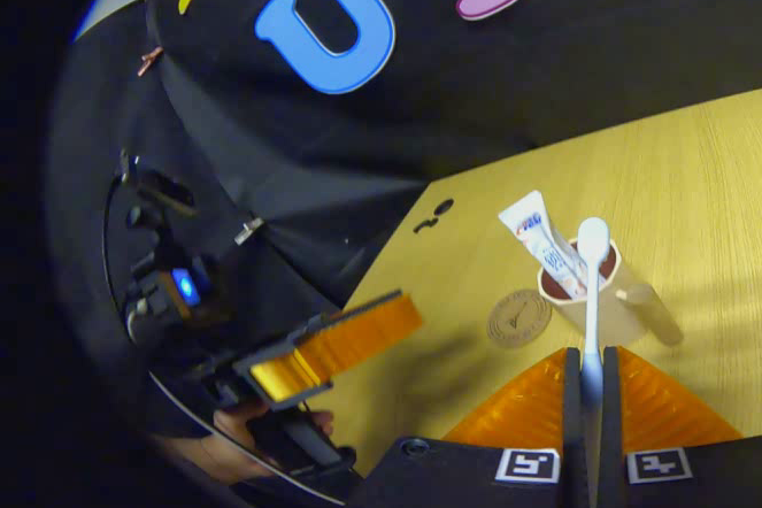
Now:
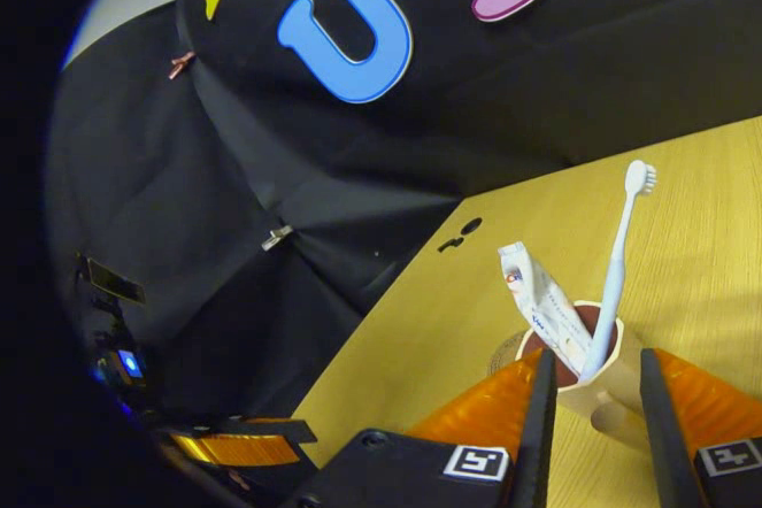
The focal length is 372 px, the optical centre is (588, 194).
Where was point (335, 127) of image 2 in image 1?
[308, 118]
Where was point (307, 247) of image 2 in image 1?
[278, 238]
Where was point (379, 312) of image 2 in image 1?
[359, 297]
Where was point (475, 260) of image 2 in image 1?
[452, 238]
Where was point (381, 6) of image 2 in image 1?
[366, 2]
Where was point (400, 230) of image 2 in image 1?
[370, 215]
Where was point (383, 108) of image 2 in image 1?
[358, 98]
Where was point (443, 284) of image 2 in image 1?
[422, 265]
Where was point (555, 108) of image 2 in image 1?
[525, 97]
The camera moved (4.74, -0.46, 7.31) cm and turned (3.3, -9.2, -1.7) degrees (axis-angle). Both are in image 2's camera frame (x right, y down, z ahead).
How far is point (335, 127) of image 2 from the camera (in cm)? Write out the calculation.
Same point in image 1: (308, 118)
Lens distortion: too large to triangulate
Depth ≈ 67.2 cm
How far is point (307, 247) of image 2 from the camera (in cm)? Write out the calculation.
Same point in image 1: (278, 238)
Lens distortion: too large to triangulate
Depth ≈ 81.8 cm
